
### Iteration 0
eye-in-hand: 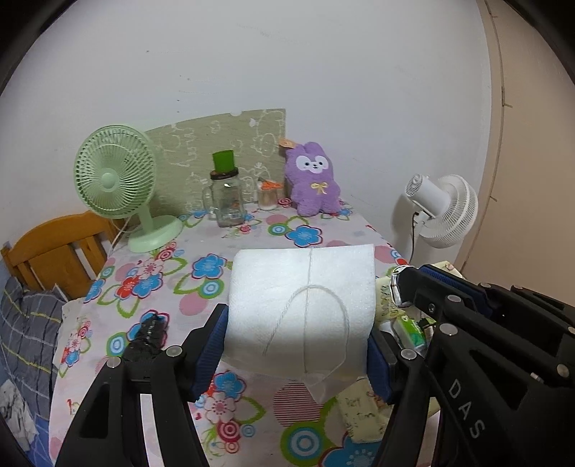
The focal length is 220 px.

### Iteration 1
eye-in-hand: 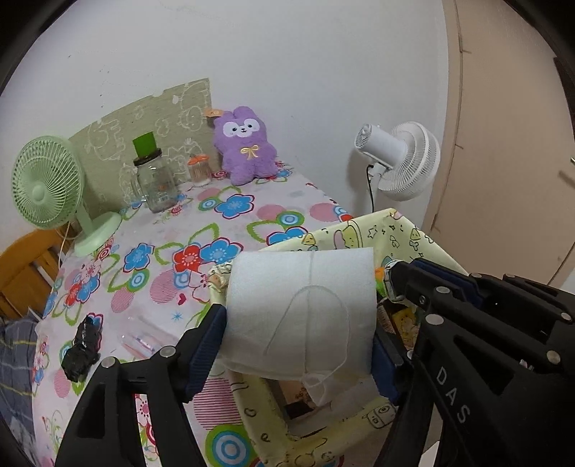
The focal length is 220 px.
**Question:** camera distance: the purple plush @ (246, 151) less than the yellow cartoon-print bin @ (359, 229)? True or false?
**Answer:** False

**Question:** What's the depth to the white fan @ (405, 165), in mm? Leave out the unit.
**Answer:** 571

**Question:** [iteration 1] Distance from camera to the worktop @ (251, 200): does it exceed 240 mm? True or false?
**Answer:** True

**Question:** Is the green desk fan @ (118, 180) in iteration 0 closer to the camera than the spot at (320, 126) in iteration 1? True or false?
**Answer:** True

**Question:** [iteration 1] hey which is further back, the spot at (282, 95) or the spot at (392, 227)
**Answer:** spot at (282, 95)

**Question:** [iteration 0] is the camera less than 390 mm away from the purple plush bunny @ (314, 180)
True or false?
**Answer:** False

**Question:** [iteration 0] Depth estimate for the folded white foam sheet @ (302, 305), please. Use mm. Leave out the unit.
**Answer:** 97

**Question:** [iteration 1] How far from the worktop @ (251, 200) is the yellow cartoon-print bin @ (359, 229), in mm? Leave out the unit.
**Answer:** 285

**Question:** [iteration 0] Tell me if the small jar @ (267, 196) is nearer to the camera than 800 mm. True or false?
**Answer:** True

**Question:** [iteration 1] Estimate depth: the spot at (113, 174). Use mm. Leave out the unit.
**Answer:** 445

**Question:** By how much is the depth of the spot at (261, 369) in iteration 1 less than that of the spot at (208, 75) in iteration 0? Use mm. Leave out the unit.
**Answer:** 326

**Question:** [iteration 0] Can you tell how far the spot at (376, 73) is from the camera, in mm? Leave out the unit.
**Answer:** 499

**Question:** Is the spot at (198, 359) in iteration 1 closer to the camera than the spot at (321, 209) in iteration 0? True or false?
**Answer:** True

